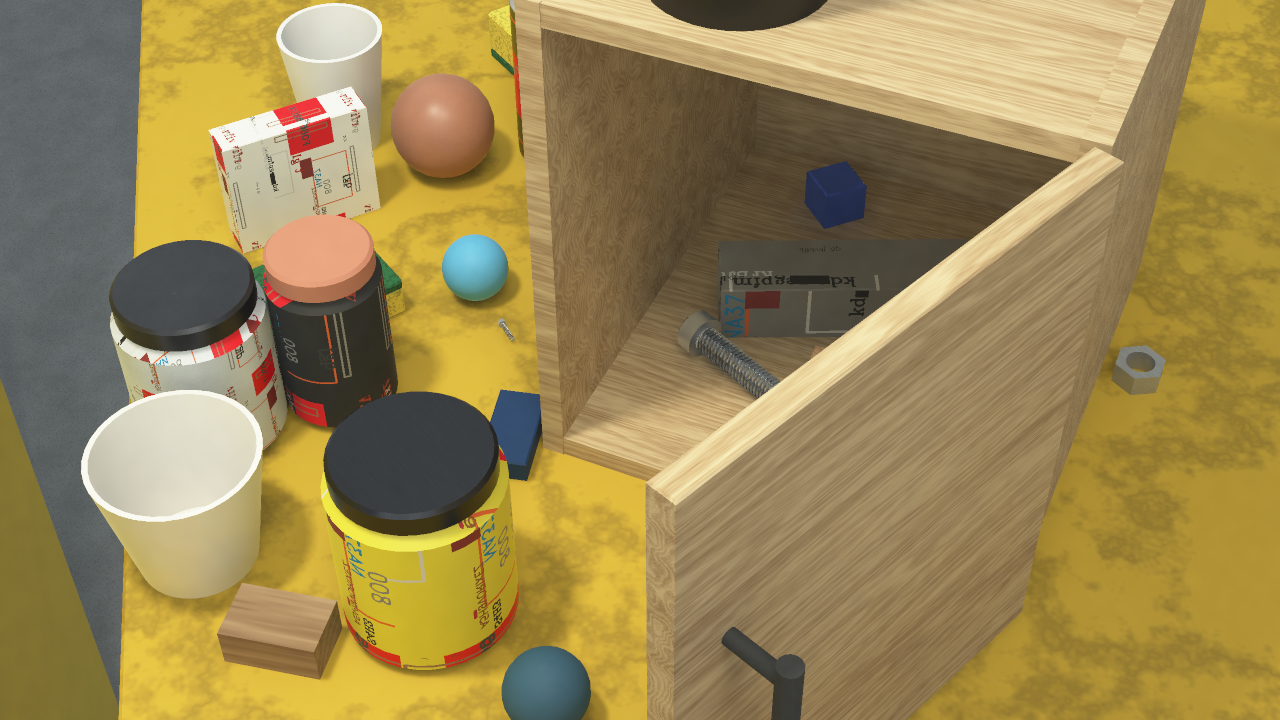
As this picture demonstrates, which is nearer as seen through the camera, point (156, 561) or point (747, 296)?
point (156, 561)

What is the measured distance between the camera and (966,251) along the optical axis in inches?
26.56

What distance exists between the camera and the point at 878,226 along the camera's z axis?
44.05 inches

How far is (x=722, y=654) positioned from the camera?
67.4cm

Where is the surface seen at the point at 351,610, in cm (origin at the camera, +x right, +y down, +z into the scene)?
(-14.1, 12.3, 88.4)

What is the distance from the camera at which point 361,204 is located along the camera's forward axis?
3.754ft

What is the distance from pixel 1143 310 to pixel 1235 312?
2.15 inches

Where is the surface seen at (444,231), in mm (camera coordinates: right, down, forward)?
(-123, -81, 1138)

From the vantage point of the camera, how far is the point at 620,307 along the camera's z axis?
1.02 meters

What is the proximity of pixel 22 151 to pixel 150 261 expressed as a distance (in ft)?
6.19

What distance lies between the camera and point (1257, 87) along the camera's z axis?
4.073ft

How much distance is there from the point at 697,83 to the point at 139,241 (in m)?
0.37

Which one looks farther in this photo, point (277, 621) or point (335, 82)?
point (335, 82)

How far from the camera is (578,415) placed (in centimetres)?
100.4

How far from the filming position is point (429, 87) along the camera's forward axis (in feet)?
3.73

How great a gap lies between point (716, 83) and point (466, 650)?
37.7 cm

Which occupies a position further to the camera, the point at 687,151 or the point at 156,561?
the point at 687,151

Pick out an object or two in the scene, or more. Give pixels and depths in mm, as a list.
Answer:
- jar [198,329]: 921 mm
- nut [1141,362]: 1041 mm
